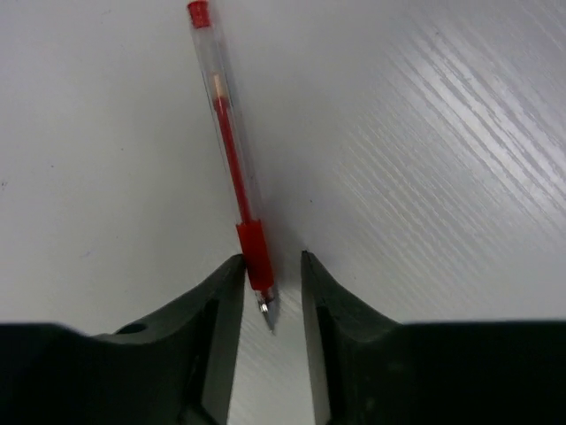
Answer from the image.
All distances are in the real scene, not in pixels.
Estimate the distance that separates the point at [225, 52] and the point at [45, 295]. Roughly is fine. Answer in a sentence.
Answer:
In the real scene, the point at [225, 52] and the point at [45, 295] are separated by 0.16 metres, point to point.
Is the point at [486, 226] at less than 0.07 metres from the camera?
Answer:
No.
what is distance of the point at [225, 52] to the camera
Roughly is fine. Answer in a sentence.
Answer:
The distance between the lens and the point at [225, 52] is 0.13 metres.
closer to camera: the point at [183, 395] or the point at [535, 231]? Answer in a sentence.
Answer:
Looking at the point at [183, 395] and the point at [535, 231], what sits nearer the lens is the point at [183, 395].
